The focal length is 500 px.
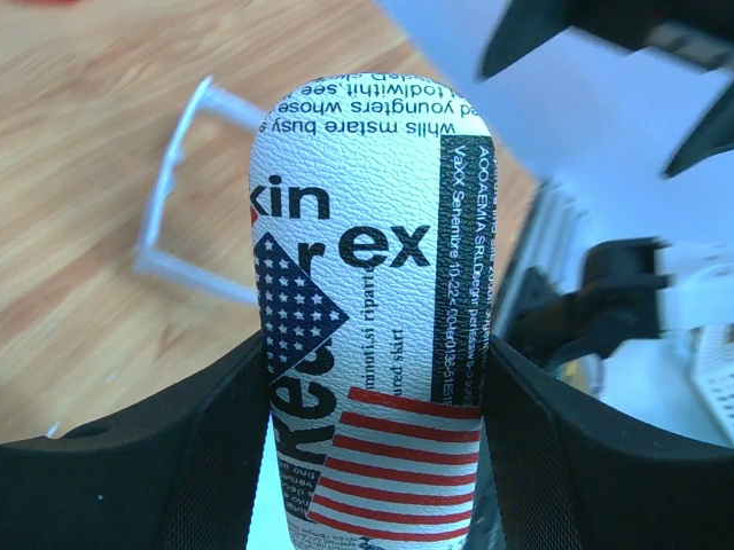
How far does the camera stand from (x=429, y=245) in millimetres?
117

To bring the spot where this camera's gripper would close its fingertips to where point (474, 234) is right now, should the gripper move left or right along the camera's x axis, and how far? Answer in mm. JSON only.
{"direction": "right", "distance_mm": 23}

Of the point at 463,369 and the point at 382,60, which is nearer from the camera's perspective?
the point at 463,369

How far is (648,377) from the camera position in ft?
2.132

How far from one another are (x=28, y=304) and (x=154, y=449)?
0.811 ft

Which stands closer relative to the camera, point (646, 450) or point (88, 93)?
point (646, 450)

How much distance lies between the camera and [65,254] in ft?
0.939

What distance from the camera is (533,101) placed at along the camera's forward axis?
654 mm

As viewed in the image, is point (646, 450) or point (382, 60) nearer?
point (646, 450)

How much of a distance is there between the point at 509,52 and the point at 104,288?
0.833 ft

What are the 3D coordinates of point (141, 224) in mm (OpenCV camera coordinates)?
(-145, -33, 321)

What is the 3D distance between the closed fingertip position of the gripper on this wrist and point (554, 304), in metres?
0.372

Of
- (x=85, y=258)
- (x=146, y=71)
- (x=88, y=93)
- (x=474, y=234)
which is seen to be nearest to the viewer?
(x=474, y=234)

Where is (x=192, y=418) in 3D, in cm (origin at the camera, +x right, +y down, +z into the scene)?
(-2.9, 2.4, 8.3)

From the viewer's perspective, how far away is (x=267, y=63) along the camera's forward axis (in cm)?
45.5

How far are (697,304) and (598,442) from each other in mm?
385

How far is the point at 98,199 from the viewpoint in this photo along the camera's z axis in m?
0.311

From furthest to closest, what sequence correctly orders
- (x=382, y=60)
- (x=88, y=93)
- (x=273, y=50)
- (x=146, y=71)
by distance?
(x=382, y=60) > (x=273, y=50) > (x=146, y=71) > (x=88, y=93)

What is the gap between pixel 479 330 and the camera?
0.411 feet

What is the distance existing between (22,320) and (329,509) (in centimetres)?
21.7

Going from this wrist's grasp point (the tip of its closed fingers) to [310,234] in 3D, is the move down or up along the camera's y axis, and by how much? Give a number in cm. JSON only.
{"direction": "up", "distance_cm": 2.9}

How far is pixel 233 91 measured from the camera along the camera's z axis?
416 mm

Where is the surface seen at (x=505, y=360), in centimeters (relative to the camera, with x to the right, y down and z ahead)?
(3.3, 2.0, 11.7)

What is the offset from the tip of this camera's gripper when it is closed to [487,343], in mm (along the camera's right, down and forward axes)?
(29, -2, -21)

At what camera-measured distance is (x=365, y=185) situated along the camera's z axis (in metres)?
0.110

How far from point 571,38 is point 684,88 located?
14.5cm

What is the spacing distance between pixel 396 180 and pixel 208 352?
0.237 m
